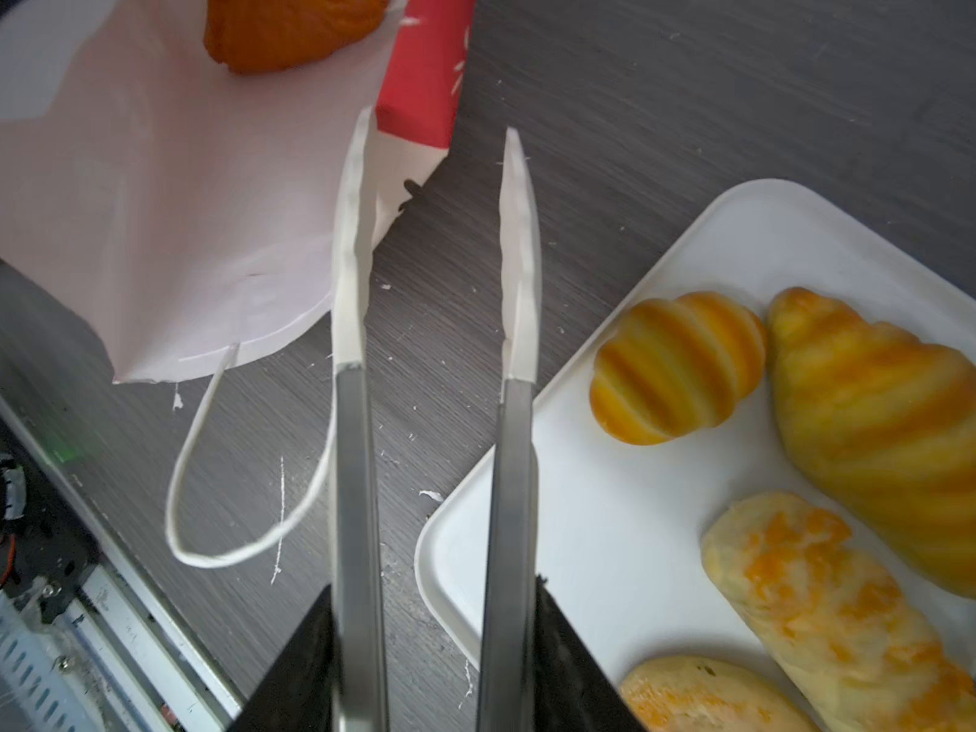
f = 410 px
| the crusty roll at <817, 598> left/right of gripper | Right |
| finger alignment to the orange-brown pastry at <679, 364> | Right 120 millimeters, then up 1 millimeter |
| forward gap from the fingertips along the tool axis to the crusty roll at <817, 598> | 52 millimeters |
| the orange-brown pastry at <679, 364> forward distance from tips along the tool axis | 115 millimeters |
